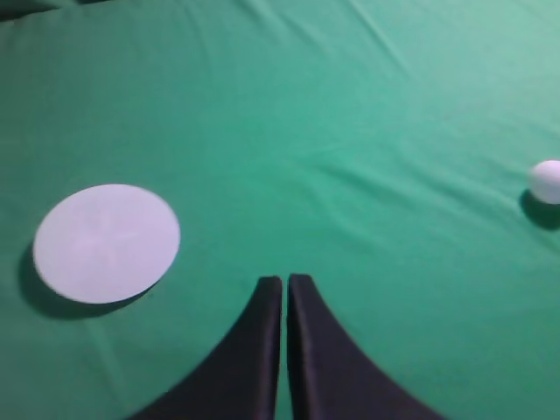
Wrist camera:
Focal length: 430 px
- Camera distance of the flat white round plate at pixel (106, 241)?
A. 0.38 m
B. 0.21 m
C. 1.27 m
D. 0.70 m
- A. 0.38 m
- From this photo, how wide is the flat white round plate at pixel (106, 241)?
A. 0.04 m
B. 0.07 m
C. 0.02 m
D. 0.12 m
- D. 0.12 m
